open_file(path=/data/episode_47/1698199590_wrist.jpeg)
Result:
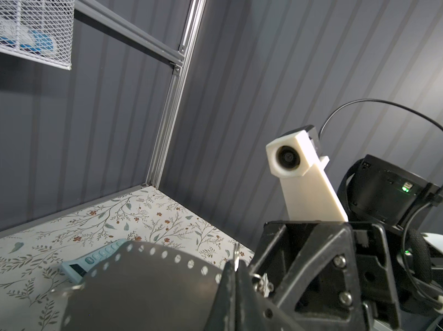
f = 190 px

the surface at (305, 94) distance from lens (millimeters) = 529
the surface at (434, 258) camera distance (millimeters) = 186
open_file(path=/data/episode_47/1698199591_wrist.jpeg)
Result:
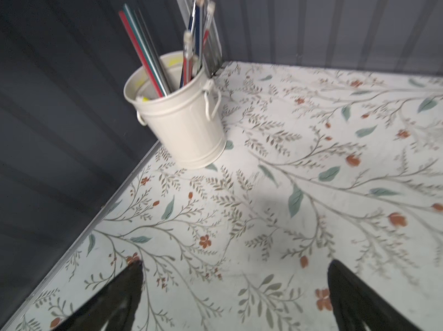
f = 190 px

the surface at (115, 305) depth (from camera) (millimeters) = 77
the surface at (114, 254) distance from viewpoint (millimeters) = 243
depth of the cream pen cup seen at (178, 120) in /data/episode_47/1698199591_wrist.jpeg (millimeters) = 215
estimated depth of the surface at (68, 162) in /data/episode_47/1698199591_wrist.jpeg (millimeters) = 282
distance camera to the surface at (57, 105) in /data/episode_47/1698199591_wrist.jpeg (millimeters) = 257
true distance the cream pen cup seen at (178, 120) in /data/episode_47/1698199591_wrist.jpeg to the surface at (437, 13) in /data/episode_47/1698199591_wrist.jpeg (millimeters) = 374
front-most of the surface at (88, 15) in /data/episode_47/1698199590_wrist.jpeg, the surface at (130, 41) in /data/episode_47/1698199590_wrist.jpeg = surface at (88, 15) in /data/episode_47/1698199590_wrist.jpeg
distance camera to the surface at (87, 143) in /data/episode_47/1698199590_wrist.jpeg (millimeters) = 518
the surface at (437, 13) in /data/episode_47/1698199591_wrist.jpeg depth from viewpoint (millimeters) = 234
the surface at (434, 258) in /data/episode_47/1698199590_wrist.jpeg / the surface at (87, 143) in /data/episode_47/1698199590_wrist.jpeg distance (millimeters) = 686
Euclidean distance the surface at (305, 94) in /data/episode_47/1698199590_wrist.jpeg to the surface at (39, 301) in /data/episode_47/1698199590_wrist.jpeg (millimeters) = 709
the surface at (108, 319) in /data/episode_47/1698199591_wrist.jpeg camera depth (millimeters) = 74
